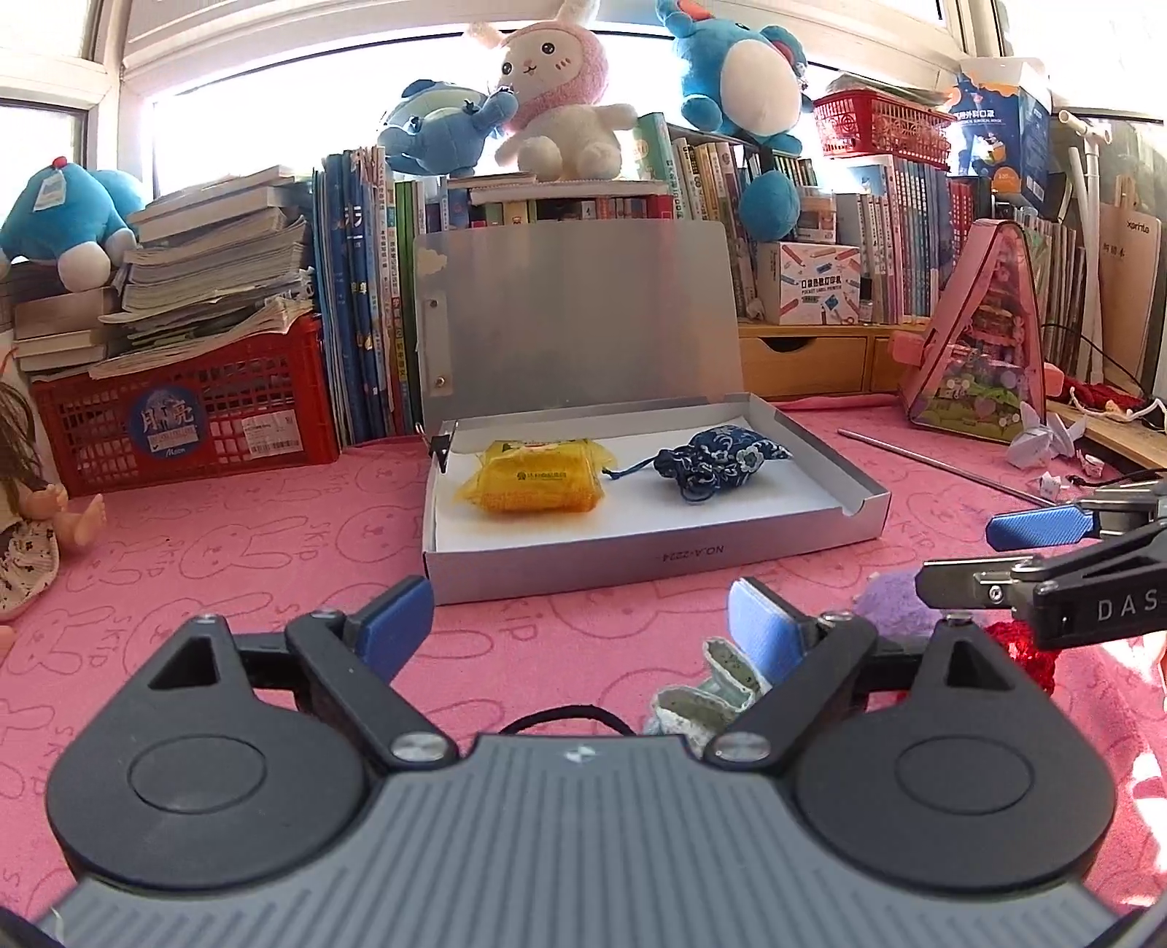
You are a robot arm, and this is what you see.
Query: What is the position of the blue floral pouch expressed in the camera frame? Axes: x right, y up, z backward. Answer in centimeters.
Result: 10.2, -0.3, -39.7
Query: Relative to the camera, what is the 3D location of the yellow packet? Give three values in centimeters along the axes x right, y up, z backward.
Result: -3.0, -1.9, -36.7
